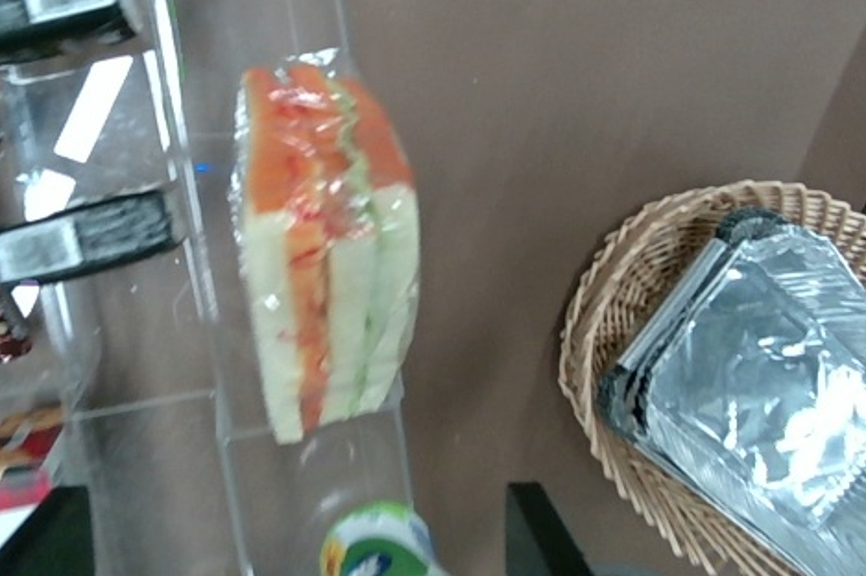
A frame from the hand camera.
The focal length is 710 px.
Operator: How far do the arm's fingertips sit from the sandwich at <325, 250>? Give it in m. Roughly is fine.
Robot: 0.07 m.
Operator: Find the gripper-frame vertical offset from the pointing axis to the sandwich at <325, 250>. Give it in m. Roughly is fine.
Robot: Up by 0.05 m.
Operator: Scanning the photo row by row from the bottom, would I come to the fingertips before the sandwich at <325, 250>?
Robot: Yes.
